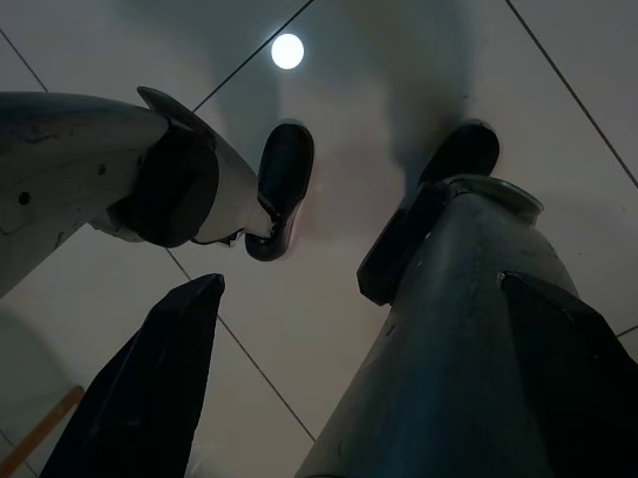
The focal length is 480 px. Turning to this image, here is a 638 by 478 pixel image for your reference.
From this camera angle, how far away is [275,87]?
0.63 m

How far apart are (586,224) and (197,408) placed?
0.61 m

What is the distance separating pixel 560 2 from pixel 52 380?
1.02 m

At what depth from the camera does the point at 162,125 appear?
0.983 ft

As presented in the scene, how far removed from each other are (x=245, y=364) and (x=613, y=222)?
1.884ft

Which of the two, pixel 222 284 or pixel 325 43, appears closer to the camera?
pixel 222 284

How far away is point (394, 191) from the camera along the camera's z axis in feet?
2.06

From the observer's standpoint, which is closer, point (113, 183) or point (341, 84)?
point (113, 183)

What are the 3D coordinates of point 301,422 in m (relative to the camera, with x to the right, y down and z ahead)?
(-0.029, 0.301, 0.781)

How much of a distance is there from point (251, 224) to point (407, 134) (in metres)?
0.24

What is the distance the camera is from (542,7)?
20.69 inches

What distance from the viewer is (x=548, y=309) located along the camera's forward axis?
0.09 meters

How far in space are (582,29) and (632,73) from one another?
7.6cm

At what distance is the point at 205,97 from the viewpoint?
0.66 metres

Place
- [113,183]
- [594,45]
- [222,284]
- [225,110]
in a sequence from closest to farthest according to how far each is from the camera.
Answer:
[222,284], [113,183], [594,45], [225,110]

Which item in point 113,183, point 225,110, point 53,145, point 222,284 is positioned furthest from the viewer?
point 225,110

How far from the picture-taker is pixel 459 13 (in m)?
0.55

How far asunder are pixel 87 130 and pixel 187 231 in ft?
0.35

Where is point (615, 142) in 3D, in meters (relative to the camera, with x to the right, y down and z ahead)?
(0.353, -0.115, 0.548)

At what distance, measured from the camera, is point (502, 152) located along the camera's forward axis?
22.87 inches

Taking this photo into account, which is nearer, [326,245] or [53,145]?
[53,145]

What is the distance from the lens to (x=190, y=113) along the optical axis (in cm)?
34.4

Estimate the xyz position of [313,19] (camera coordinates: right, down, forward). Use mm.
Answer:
(-7, -283, 591)
